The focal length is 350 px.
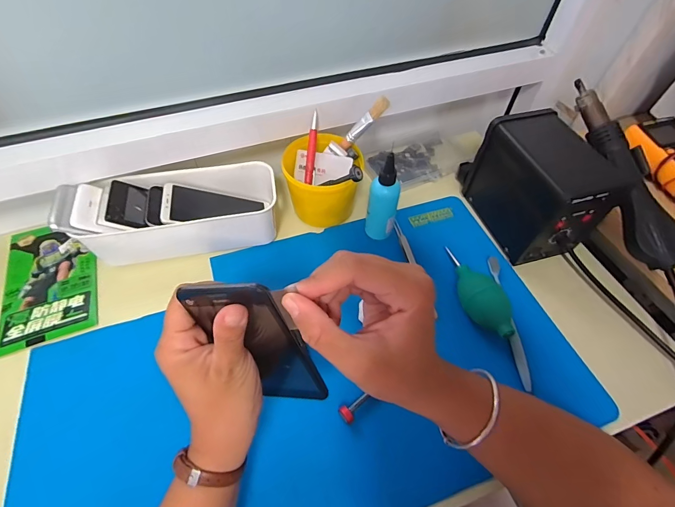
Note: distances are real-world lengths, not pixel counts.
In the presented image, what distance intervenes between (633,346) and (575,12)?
489 mm

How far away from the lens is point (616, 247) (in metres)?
0.478

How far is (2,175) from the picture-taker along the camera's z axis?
439mm

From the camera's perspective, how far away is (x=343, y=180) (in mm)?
448

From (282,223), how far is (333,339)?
0.338 meters

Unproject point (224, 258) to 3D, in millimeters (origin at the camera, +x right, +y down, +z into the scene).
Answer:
(-158, 7, 490)

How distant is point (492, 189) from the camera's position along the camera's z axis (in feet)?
1.608

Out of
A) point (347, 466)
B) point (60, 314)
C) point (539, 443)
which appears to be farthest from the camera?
point (60, 314)

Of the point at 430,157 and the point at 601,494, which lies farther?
the point at 430,157

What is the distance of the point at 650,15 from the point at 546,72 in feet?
0.499

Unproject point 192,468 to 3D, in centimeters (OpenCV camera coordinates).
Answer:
(-10.3, 15.2, 24.8)

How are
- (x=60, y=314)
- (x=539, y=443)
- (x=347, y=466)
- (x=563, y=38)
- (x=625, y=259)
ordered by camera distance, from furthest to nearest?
(x=563, y=38), (x=625, y=259), (x=60, y=314), (x=347, y=466), (x=539, y=443)

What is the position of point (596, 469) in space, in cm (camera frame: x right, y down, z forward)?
(20.3, 16.9, 27.5)

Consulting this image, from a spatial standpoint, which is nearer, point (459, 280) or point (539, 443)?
point (539, 443)

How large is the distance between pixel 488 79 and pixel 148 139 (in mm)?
575

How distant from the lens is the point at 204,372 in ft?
0.806

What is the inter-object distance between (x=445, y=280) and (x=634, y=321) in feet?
0.759

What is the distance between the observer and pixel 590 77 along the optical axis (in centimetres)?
57.1

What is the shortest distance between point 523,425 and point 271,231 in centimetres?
34.6

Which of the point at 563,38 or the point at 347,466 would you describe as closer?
the point at 347,466

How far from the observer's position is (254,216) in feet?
1.483

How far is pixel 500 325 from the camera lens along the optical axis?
1.307 feet

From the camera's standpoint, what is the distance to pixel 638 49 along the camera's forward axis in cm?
50.4
